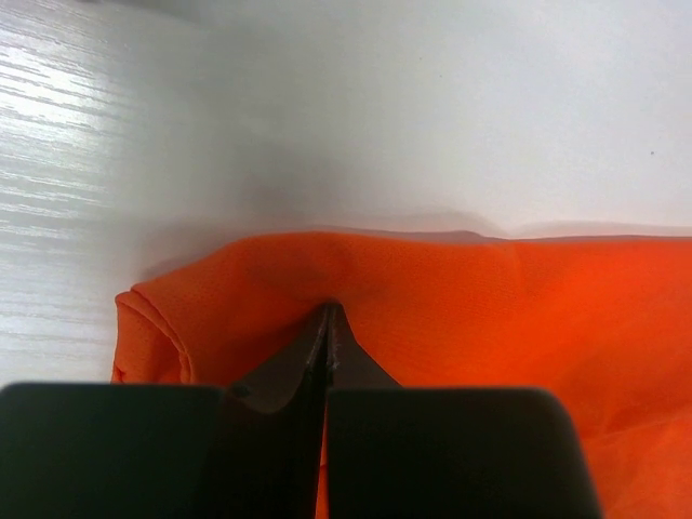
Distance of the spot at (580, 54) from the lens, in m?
0.153
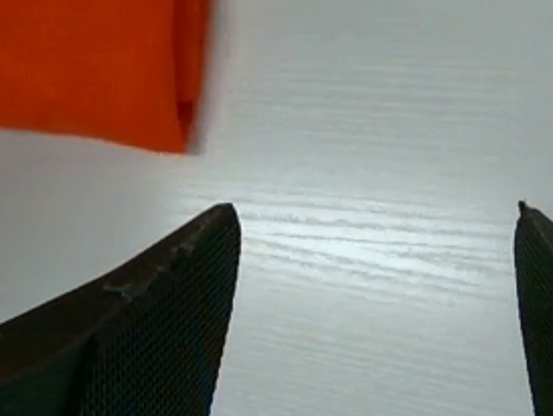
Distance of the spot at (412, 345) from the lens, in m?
0.350
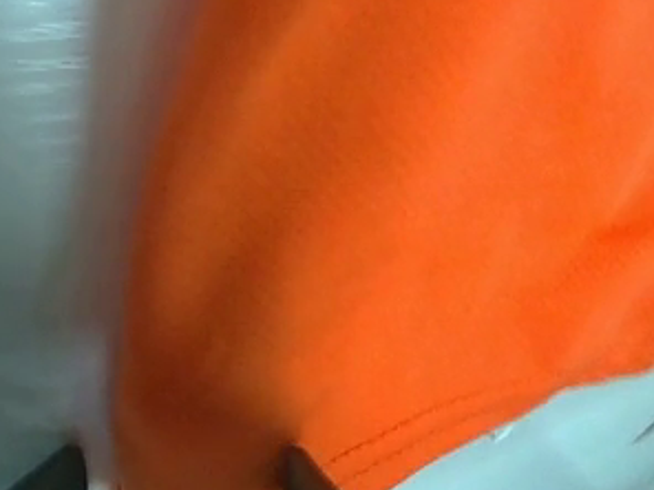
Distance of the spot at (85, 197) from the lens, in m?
0.100
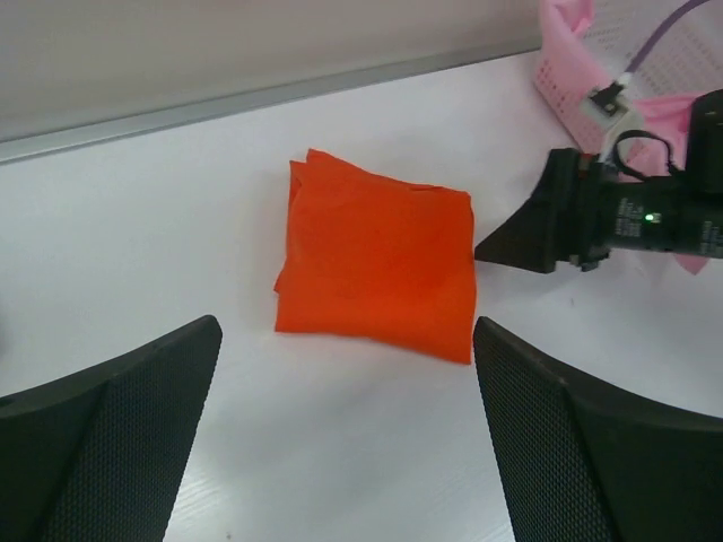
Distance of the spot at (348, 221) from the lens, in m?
0.425
